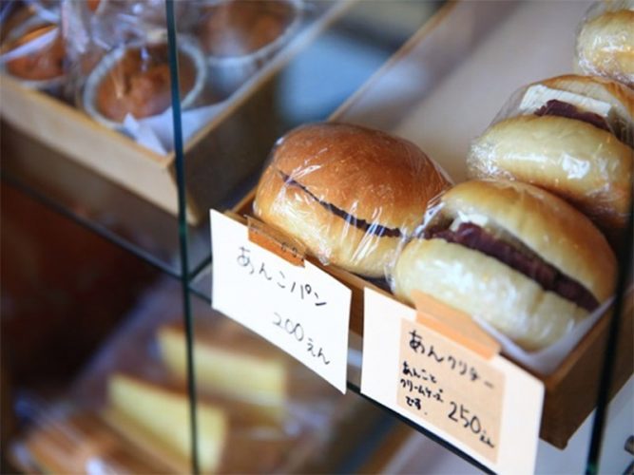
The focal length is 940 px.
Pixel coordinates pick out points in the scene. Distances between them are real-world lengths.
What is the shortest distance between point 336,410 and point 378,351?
66 cm

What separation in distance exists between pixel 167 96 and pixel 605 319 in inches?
22.8

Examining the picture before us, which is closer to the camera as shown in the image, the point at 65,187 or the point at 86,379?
the point at 65,187

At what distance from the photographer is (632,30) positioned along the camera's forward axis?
75 centimetres

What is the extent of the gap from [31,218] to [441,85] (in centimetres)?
80

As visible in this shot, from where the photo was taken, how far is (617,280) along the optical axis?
0.59 meters

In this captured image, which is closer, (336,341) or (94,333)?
(336,341)

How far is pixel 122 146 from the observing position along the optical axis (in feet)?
3.32

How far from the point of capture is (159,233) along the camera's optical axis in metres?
1.05

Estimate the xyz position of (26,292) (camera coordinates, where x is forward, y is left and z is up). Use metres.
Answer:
(1.55, 0.48, -0.09)

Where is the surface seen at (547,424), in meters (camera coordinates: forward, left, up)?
(0.65, -0.16, -0.13)

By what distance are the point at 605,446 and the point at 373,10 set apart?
57cm

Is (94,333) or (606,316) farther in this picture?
(94,333)

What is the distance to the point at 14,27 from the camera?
1.15 m

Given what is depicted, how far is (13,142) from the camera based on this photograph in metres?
1.21

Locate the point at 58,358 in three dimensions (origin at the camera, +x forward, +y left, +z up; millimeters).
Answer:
(1591, 438, -205)

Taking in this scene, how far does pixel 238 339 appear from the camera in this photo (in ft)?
4.51

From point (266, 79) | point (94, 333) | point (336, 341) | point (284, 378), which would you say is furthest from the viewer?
point (94, 333)

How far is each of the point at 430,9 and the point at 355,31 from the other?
9 cm

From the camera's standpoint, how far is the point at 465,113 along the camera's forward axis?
3.08 feet

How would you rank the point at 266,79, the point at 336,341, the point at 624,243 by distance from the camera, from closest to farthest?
1. the point at 624,243
2. the point at 336,341
3. the point at 266,79

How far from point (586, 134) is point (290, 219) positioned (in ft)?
0.78

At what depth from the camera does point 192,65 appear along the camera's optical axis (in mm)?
1073
